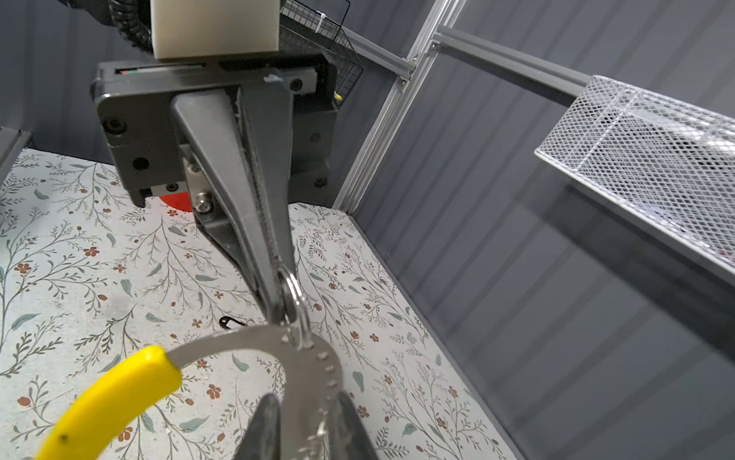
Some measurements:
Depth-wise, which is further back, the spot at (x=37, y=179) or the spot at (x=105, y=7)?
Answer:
spot at (x=37, y=179)
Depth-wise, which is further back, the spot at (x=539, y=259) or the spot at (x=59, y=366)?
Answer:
spot at (x=539, y=259)
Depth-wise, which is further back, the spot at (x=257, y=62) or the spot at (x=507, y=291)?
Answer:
spot at (x=507, y=291)
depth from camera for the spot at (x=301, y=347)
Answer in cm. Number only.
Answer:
9.9
